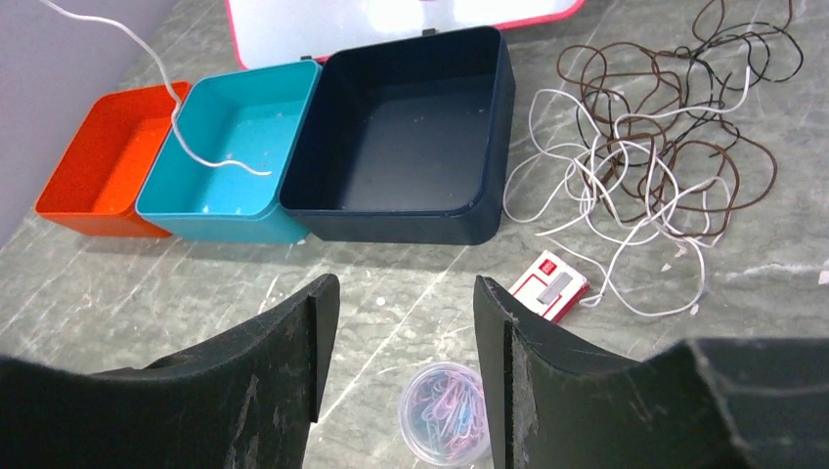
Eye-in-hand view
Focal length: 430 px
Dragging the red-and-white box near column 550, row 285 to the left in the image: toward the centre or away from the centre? toward the centre
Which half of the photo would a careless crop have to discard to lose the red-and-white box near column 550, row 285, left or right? right
